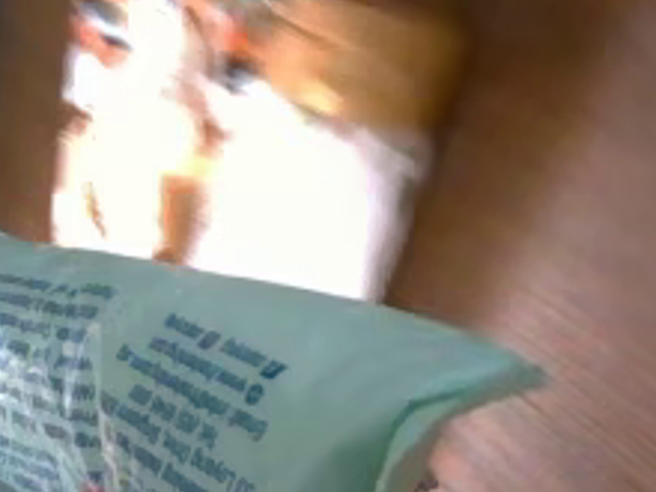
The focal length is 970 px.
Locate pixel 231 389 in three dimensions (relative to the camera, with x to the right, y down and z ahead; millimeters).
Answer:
(-8, 11, 77)

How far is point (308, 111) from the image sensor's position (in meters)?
0.240

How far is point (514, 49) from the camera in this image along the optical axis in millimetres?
247

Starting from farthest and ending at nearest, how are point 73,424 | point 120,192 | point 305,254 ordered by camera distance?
point 120,192
point 305,254
point 73,424

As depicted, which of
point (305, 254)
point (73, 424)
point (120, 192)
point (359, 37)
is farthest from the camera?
point (120, 192)

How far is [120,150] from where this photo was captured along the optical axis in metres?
0.390

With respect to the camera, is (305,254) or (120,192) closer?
(305,254)

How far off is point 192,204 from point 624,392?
16.6cm

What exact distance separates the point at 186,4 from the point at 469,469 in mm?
185

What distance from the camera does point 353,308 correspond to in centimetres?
8.2

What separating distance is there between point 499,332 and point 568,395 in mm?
25

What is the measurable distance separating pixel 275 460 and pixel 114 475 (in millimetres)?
18

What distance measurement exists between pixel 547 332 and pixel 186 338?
0.166m

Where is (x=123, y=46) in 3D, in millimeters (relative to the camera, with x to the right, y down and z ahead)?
(-84, -81, 387)

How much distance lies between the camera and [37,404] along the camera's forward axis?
0.099 metres

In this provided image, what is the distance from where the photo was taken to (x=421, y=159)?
10.23 inches

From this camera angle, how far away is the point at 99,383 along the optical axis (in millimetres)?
87

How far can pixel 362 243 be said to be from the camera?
0.854 ft

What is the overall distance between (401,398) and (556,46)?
0.181 m

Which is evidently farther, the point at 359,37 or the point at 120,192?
the point at 120,192

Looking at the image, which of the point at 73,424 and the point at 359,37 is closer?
the point at 73,424

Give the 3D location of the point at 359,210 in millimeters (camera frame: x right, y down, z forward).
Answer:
(7, -9, 254)

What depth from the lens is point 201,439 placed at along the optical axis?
7.6cm
